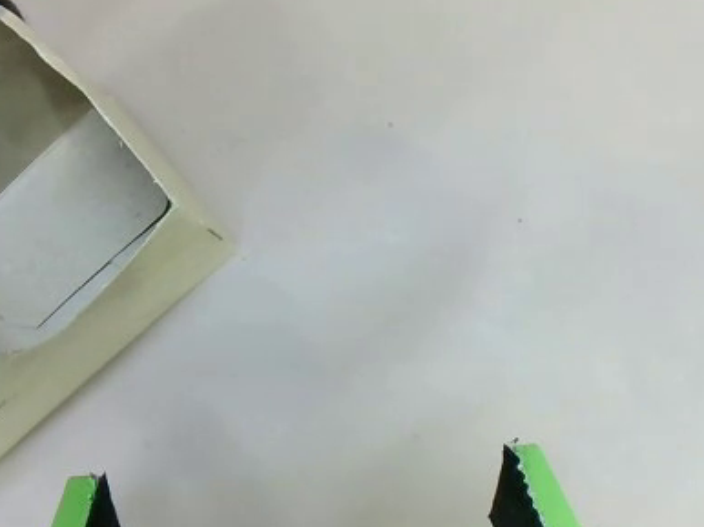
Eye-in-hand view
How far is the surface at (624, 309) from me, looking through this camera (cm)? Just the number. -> 23.6
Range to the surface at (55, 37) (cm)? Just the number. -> 25.8
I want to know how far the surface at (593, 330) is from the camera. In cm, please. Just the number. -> 23.5
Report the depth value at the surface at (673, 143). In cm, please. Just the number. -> 24.4
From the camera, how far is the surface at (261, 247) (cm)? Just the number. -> 24.2
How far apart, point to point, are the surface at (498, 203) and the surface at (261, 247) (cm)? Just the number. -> 8.9
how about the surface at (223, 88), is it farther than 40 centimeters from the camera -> no
